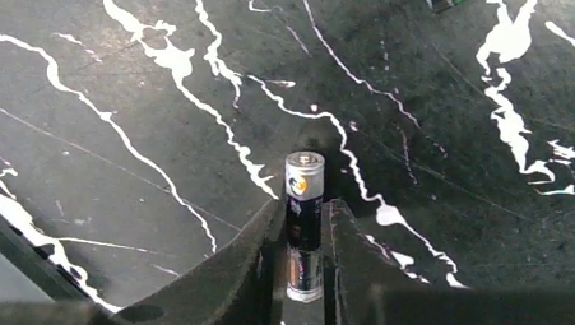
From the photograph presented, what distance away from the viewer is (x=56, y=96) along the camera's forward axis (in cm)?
15.7

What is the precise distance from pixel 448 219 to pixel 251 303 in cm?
7.5

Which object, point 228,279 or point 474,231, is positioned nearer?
point 228,279

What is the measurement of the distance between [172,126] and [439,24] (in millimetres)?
75

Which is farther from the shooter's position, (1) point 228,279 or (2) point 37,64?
(2) point 37,64

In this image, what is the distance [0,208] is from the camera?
0.609 feet

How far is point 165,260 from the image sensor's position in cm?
18.0

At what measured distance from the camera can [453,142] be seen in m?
0.13

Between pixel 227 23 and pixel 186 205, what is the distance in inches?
2.29

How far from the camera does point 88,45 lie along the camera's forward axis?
146mm

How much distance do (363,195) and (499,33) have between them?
0.06 m

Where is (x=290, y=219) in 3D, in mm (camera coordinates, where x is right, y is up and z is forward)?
(1, -15, 148)

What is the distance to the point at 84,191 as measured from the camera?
0.17 metres

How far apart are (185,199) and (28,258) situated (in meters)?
0.06

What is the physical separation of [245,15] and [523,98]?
68mm

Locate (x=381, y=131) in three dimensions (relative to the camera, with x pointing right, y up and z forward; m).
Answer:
(0.024, 0.008, 0.137)

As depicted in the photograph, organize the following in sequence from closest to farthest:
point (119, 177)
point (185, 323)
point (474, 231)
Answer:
point (185, 323) → point (474, 231) → point (119, 177)

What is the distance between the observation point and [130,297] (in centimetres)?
19.3

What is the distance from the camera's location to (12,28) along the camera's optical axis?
5.90 inches

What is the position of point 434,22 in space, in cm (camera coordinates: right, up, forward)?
(3.3, 3.1, 12.1)

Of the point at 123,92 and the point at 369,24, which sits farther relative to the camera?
the point at 123,92

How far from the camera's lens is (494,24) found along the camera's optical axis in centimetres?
11.7

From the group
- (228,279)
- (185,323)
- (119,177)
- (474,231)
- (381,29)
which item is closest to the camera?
(185,323)
